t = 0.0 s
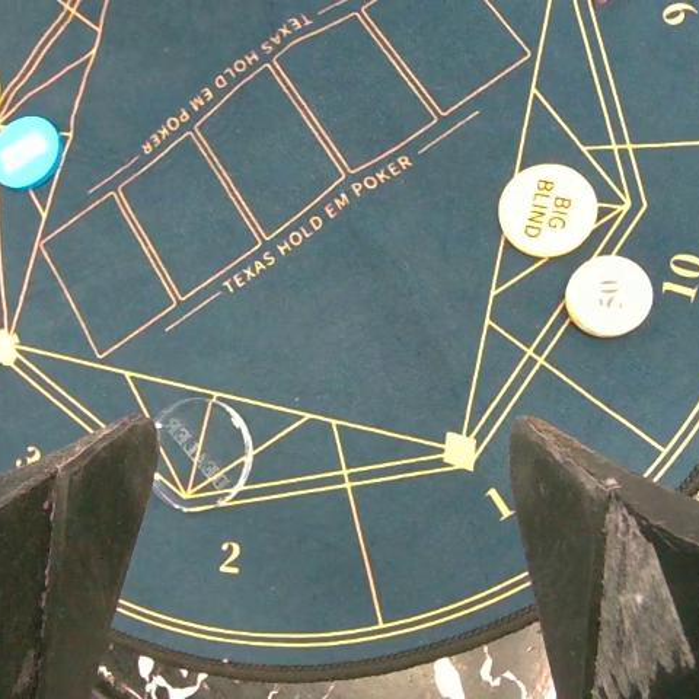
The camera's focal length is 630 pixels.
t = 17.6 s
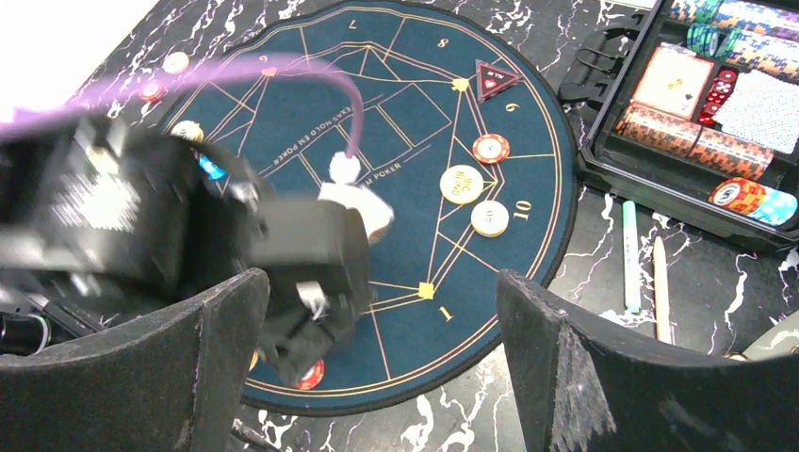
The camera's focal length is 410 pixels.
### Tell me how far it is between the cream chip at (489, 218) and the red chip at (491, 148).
9.4cm

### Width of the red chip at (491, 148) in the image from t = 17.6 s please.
4.5cm

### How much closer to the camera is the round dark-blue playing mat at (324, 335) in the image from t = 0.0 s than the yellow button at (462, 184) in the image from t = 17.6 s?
13.1cm

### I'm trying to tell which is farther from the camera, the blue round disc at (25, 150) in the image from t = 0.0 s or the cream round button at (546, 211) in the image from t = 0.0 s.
the blue round disc

